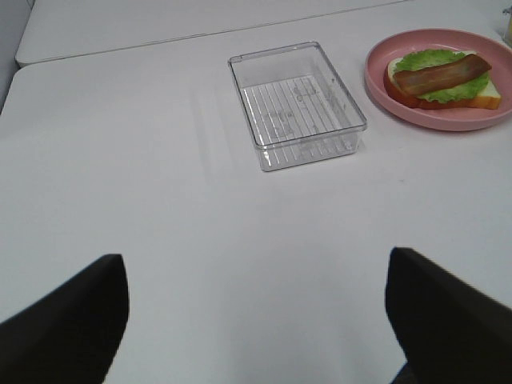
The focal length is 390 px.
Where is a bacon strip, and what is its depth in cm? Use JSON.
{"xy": [445, 76], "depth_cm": 52.5}
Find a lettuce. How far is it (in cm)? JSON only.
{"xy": [429, 58], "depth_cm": 56.3}
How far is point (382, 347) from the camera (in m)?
0.338
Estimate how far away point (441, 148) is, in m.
0.486
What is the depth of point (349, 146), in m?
0.476
